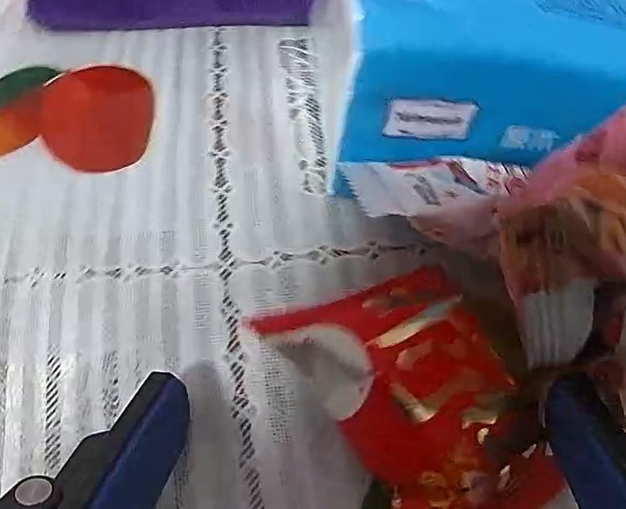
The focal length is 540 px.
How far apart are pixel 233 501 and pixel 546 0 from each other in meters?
0.15

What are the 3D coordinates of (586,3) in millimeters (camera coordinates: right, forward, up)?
(79, 131, 73)

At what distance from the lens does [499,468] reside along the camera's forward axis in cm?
10.1

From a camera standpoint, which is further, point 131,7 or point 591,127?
point 131,7

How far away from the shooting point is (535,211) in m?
0.08

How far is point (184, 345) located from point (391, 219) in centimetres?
6.9

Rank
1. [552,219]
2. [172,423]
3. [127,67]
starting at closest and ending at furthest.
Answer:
[552,219]
[172,423]
[127,67]

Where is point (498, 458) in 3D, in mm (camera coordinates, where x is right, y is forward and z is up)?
(38, 102, -43)

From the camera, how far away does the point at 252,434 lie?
0.12m

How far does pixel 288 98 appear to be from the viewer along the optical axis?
0.589 ft

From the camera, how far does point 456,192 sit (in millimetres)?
119

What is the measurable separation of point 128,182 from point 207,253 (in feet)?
0.12

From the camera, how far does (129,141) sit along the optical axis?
0.16 meters

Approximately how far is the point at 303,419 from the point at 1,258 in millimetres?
95

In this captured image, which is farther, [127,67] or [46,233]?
[127,67]

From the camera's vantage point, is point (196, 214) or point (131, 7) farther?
point (131, 7)

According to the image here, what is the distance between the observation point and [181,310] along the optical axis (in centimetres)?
13.6

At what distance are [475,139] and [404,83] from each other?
0.03 metres

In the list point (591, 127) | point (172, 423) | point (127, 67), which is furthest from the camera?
point (127, 67)

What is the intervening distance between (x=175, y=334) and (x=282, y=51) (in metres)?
0.12

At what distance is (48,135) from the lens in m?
0.16

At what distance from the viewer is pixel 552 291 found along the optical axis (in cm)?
8.8

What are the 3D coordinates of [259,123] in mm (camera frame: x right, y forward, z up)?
(-18, 172, 42)
